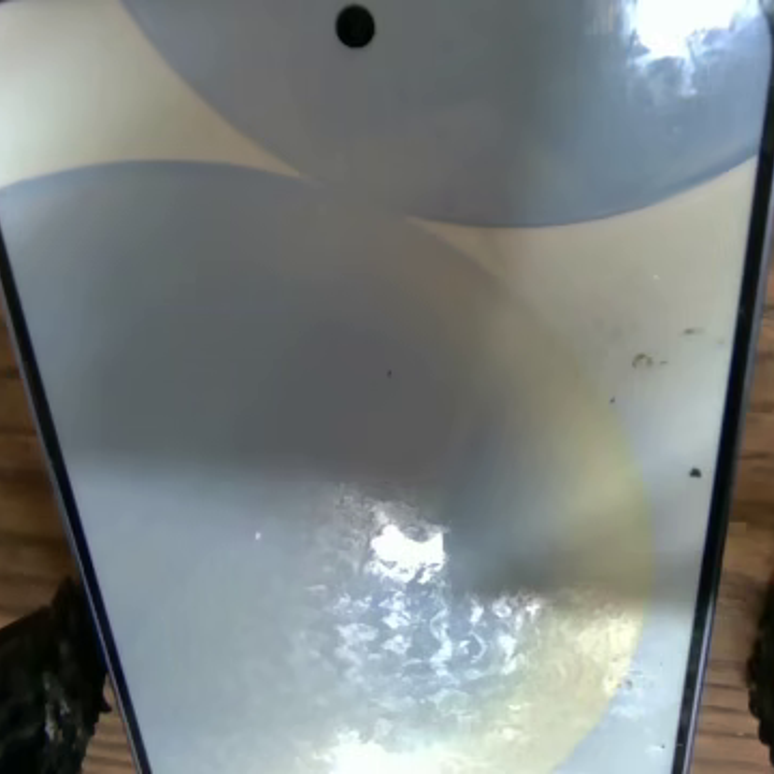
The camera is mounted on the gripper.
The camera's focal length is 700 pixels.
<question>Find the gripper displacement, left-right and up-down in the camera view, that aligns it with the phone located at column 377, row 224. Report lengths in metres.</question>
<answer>0.005m left / 0.057m up</answer>
